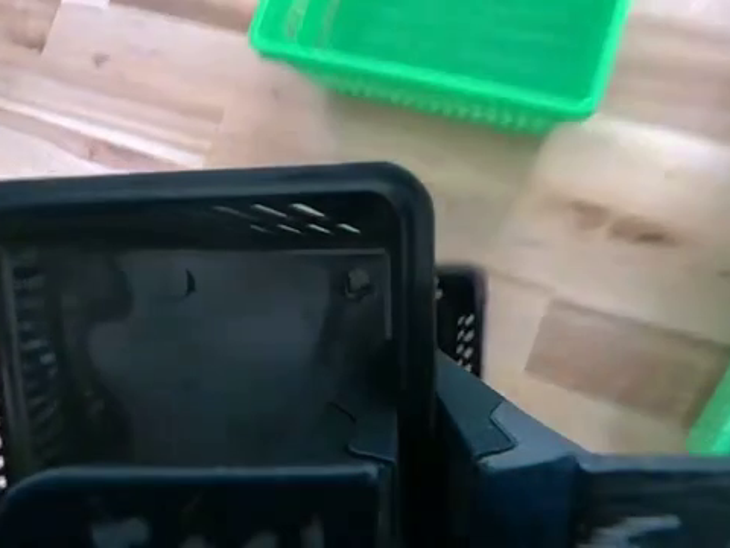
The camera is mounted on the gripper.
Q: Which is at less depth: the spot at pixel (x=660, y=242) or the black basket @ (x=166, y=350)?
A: The black basket @ (x=166, y=350)
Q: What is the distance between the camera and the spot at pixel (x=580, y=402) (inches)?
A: 9.2 inches
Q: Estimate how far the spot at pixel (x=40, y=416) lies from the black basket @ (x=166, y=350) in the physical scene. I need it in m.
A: 0.048 meters
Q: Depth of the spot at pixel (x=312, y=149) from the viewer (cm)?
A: 28.2 centimeters
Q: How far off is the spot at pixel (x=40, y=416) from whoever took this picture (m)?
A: 0.150 meters
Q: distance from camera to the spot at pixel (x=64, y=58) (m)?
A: 0.335 meters
